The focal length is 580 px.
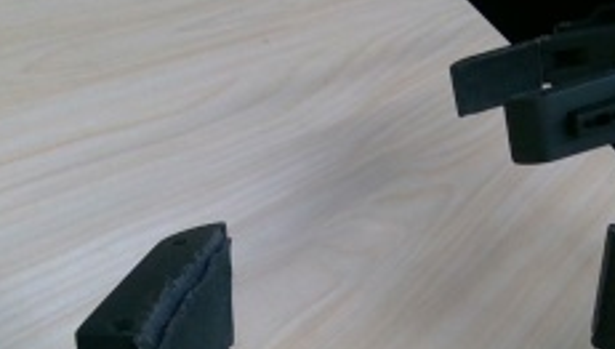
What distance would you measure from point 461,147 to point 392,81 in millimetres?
73

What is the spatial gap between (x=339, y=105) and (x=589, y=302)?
0.223m

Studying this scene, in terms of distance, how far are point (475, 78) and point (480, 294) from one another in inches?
6.29

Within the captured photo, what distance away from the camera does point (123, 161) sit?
0.313 m

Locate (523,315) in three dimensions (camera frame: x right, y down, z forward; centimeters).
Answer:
(13.7, 9.0, 35.0)

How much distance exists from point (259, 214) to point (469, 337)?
141 mm

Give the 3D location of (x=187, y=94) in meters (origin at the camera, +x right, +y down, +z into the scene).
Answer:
(-0.070, -0.047, 0.359)

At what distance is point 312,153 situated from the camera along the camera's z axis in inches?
14.49

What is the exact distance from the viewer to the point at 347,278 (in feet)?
1.047

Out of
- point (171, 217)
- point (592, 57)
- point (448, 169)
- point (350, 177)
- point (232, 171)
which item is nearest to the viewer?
point (592, 57)

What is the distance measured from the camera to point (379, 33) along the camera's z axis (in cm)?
47.7

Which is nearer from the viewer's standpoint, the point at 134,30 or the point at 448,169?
the point at 134,30

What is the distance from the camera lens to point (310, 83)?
406 millimetres

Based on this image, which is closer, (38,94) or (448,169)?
(38,94)

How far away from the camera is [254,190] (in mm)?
332

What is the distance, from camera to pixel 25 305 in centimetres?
25.2

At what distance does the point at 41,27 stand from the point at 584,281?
15.07 inches

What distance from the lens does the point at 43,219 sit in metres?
0.278

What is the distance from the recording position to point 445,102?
0.455 m

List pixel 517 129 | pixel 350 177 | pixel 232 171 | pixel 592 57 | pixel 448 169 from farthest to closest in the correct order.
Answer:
1. pixel 448 169
2. pixel 350 177
3. pixel 232 171
4. pixel 592 57
5. pixel 517 129

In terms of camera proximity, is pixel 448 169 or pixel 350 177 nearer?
pixel 350 177

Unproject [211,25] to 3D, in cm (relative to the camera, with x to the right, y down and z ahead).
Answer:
(-6.3, -9.9, 40.4)

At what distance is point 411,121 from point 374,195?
0.284 ft
